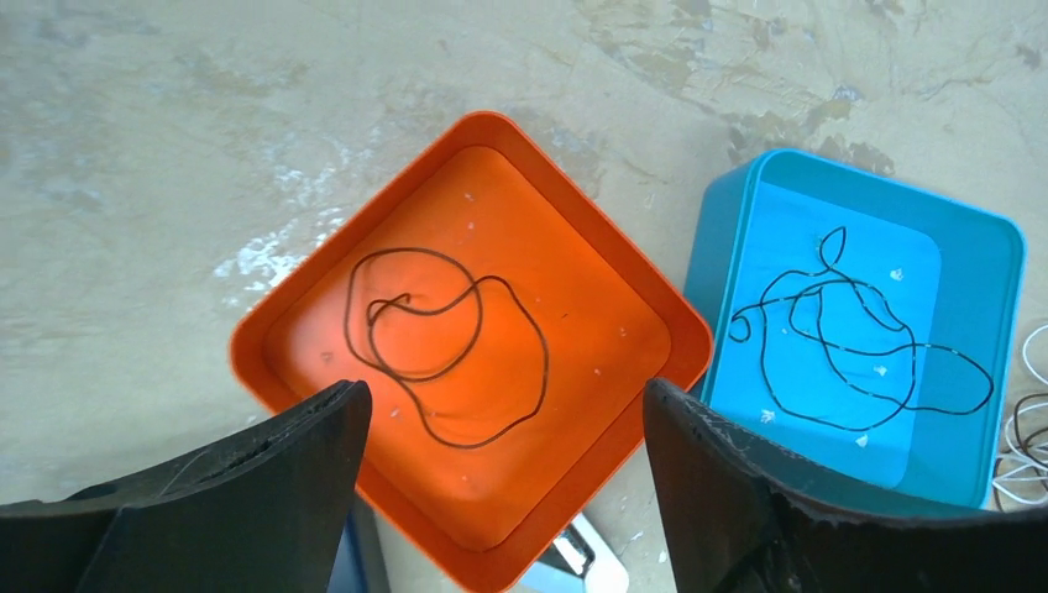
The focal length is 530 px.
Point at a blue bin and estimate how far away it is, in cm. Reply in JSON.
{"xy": [795, 209], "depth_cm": 35.4}
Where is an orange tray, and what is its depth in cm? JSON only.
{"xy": [482, 203], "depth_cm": 32.2}
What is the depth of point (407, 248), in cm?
31.2
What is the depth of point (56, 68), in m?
0.290
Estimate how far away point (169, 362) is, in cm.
29.1
